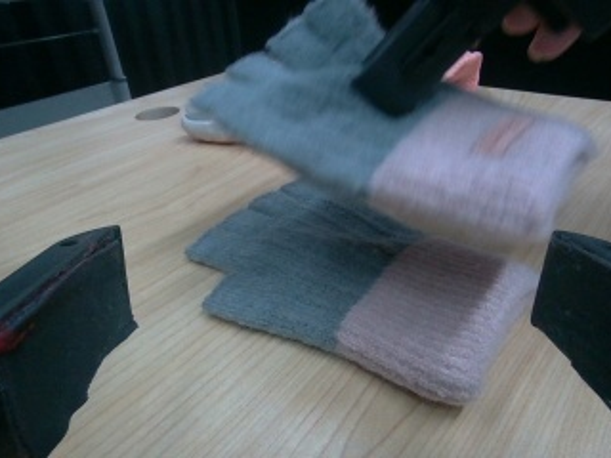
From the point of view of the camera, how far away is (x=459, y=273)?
190 millimetres

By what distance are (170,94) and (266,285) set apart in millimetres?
422

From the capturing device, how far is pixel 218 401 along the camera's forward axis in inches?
5.81

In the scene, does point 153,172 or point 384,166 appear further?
point 153,172

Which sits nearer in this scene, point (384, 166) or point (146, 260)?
point (384, 166)

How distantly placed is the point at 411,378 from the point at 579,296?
0.258 ft

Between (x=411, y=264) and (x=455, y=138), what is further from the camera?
(x=411, y=264)

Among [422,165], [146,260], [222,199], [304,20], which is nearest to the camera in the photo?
[422,165]

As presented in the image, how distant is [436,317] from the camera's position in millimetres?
169

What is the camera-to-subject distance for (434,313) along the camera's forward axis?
17.1cm

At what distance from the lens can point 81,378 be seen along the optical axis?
7.0cm

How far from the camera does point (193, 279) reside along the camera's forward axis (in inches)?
8.15

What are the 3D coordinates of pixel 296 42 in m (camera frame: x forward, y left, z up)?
(0.182, 0.004, 0.082)

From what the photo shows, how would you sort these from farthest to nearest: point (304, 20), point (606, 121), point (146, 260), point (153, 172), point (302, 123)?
point (606, 121), point (153, 172), point (146, 260), point (304, 20), point (302, 123)

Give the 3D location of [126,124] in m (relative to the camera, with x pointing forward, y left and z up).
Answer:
(0.432, 0.190, 0.111)

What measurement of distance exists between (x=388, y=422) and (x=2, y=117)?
169.8 centimetres

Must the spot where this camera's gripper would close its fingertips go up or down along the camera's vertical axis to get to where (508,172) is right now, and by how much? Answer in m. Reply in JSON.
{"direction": "up", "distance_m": 0.024}

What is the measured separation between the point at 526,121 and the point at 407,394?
0.10 m

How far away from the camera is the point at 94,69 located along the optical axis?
60.83 inches

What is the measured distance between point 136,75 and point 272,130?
72.95 inches

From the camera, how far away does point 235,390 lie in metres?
0.15

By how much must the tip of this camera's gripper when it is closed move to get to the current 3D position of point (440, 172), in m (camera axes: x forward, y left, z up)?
(0.020, -0.036, 0.024)

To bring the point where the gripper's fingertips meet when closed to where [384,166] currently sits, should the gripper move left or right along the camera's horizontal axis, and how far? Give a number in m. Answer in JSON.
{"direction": "right", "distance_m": 0.020}

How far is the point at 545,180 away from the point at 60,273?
128 millimetres

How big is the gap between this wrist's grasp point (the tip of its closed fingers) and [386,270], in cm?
8.8

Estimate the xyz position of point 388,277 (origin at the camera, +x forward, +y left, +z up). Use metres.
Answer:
(0.190, -0.038, -0.022)

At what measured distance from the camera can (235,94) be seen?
0.561 feet
